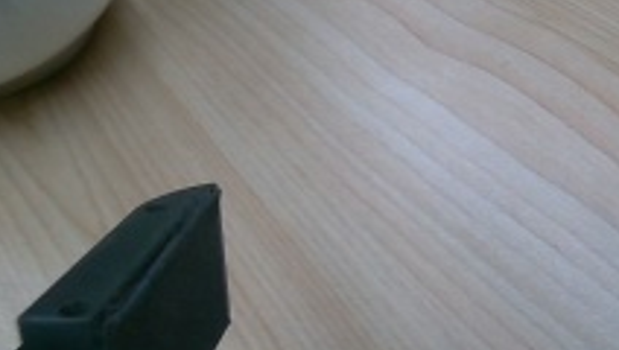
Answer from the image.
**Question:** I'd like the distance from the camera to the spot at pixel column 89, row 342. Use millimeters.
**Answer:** The camera is 65 mm from the spot at pixel column 89, row 342.

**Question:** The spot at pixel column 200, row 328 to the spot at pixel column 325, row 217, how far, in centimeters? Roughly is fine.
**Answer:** Straight line: 8 cm.

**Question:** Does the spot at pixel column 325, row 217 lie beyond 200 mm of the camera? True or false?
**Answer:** false

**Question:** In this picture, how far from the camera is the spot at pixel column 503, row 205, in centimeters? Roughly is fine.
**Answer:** That's 16 cm.

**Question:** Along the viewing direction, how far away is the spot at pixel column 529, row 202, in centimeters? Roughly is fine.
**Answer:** I'd say 16 cm.

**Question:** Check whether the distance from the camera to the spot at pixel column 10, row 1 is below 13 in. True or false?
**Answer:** true

